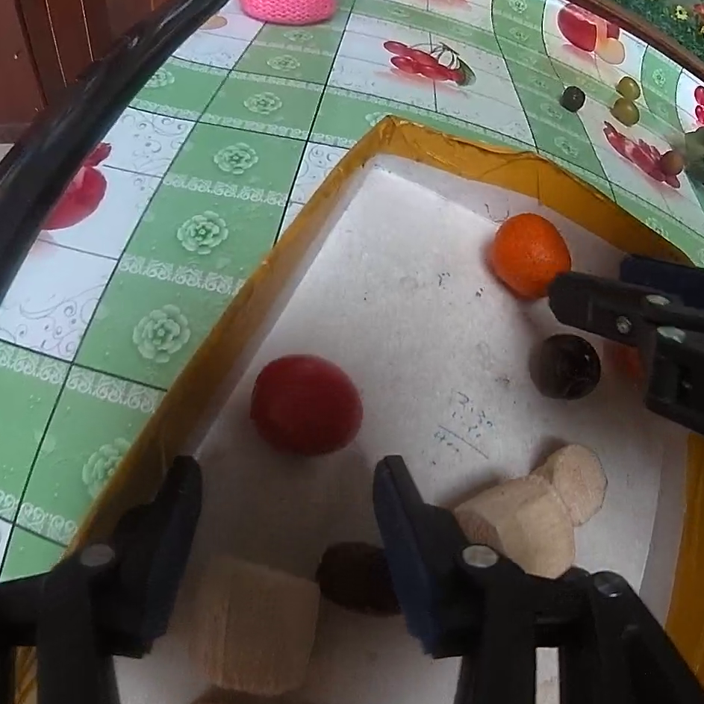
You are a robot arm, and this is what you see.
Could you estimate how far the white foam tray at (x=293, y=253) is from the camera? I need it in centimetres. 14.5 cm.
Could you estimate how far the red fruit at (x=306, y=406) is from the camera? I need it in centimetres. 12.1 cm.
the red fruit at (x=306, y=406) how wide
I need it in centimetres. 3.2 cm.
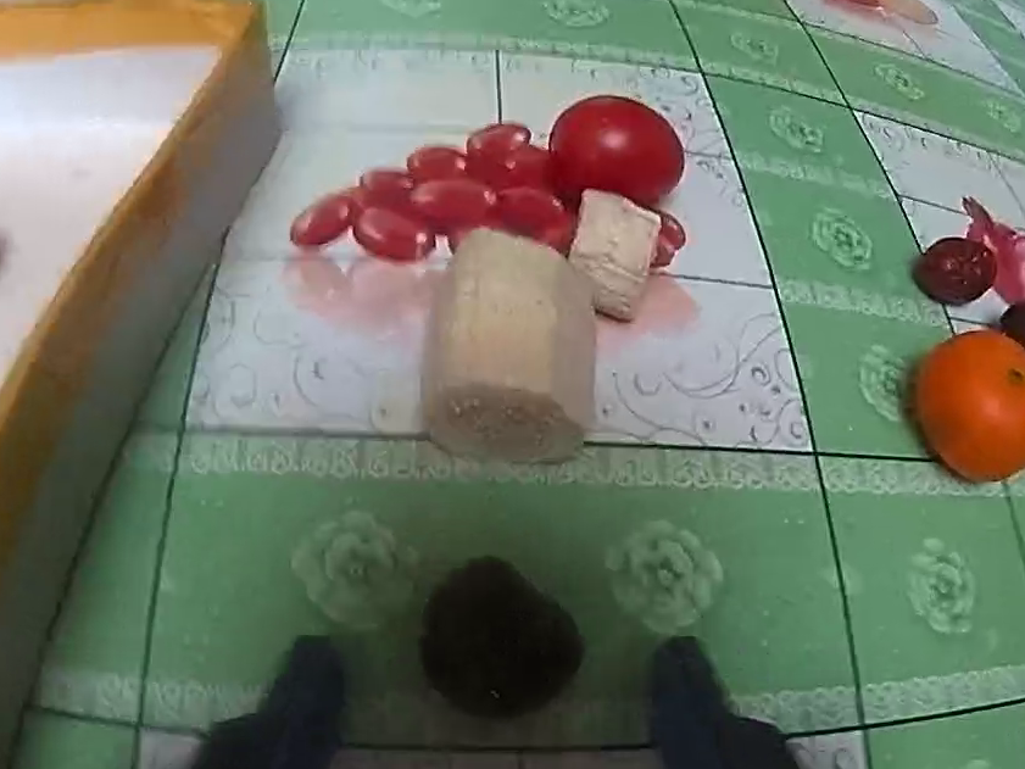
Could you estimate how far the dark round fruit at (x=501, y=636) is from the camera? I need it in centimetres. 11.3 cm.
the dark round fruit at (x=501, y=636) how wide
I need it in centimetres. 2.7 cm.
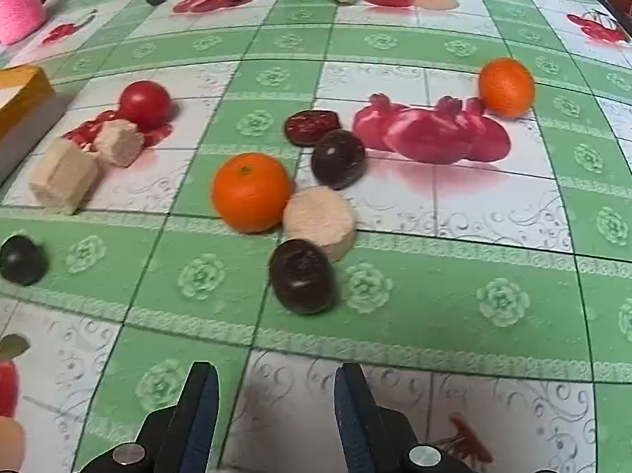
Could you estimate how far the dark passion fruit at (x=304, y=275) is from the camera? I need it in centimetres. 14.9 cm.
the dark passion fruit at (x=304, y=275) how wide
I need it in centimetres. 2.4 cm.
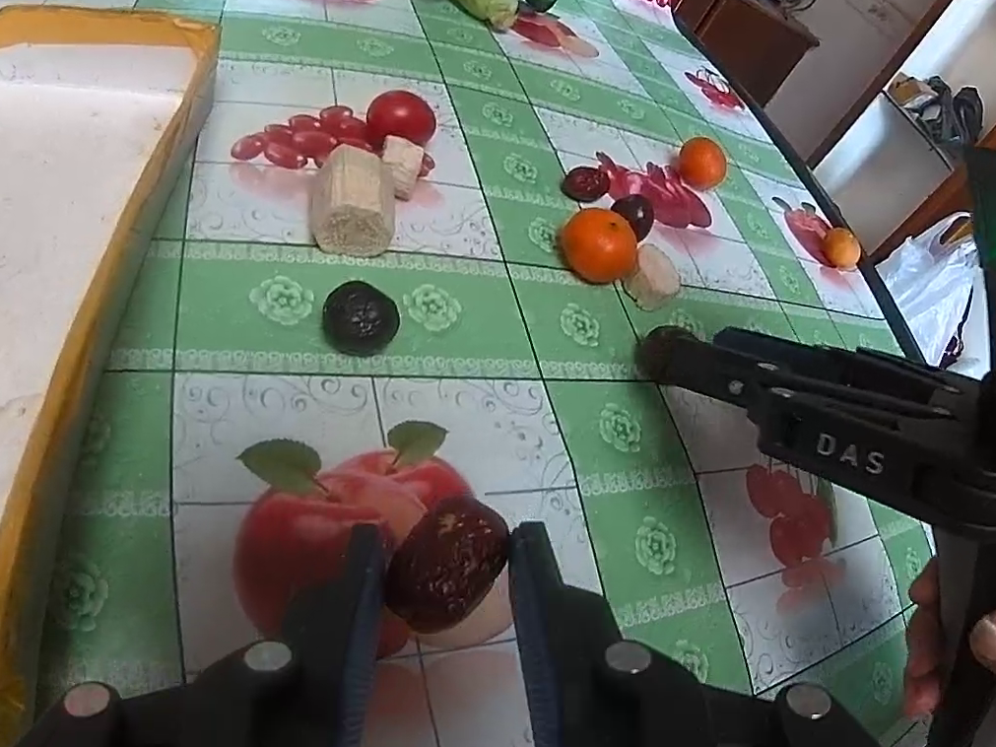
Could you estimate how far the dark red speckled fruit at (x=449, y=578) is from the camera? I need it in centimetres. 11.5 cm.
